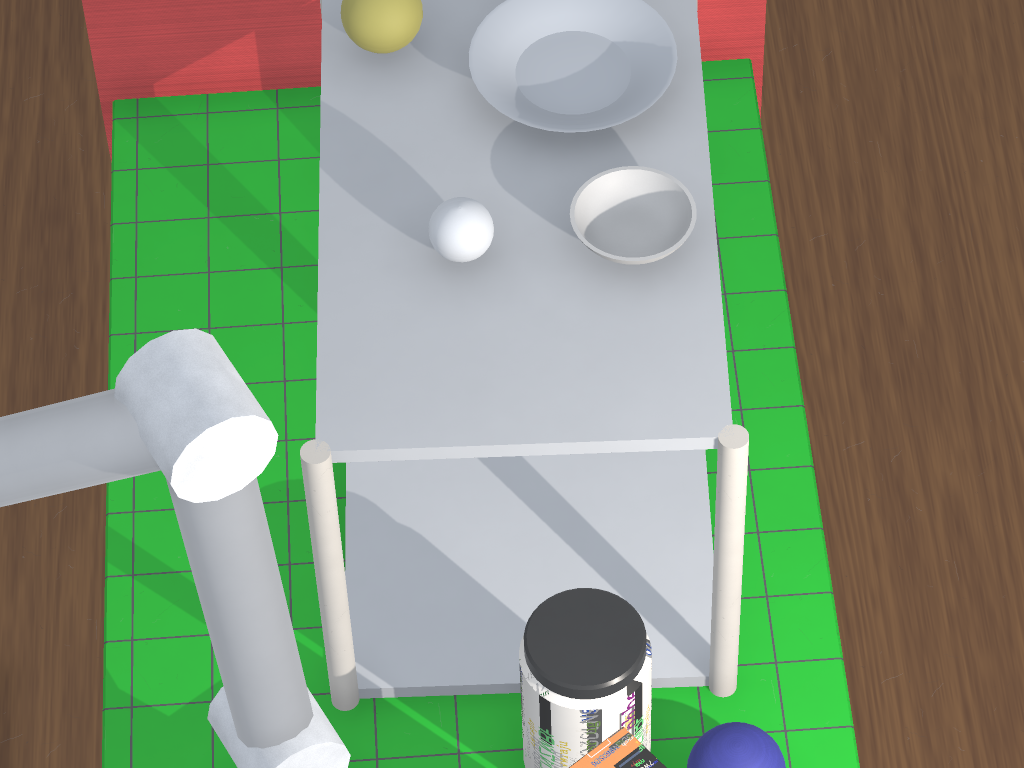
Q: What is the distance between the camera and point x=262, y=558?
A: 1.93 m.
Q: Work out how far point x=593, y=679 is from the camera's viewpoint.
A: 2.09 m.
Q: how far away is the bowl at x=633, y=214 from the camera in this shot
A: 2.15 m.
